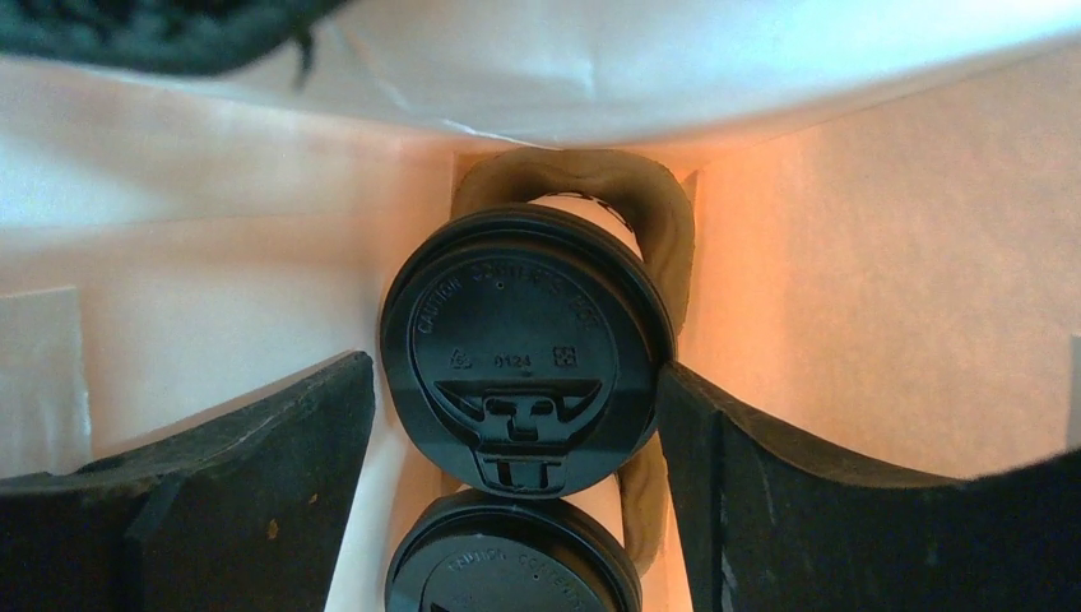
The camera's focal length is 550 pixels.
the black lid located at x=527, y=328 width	7.2 centimetres
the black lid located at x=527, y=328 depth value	13.9 centimetres
